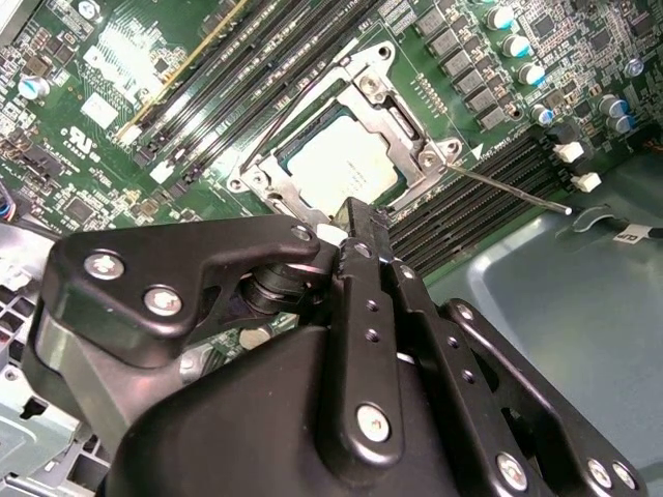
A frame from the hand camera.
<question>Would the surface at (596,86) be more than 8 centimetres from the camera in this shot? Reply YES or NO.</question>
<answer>YES</answer>
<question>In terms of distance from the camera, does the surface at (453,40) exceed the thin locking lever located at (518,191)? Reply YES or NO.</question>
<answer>NO</answer>
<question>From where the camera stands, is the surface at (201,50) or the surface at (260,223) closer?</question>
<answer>surface at (260,223)</answer>
